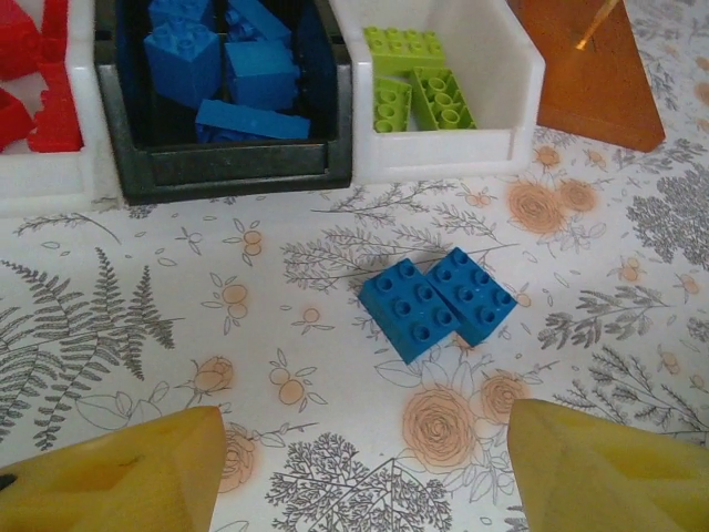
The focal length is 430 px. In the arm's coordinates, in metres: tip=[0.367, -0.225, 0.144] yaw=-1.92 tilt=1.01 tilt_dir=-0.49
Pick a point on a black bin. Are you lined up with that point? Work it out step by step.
Black bin: at (237, 169)
Where the gripper would land, going straight down: (308, 478)
Offset right in the picture ≈ -0.050 m
Offset up in the picture ≈ 0.144 m
Picture right, in the arm's axes = (cos(yaw), sin(yaw)) = (cos(-1.92), sin(-1.92)) = (-0.342, -0.940)
Picture up, in the arm's axes = (-sin(yaw), cos(yaw)) = (0.940, -0.342)
Move = offset right × picture right + offset up × picture up = -0.050 × (-0.342, -0.940) + 0.144 × (0.940, -0.342) = (0.152, -0.002) m
Goal = tip + move = (0.367, -0.225) + (0.152, -0.002) = (0.519, -0.227) m
Distance to move = √(0.152² + (-0.002)²) = 0.152 m
Lined up (within 0.02 m)? 0.152 ≥ 0.02, so no
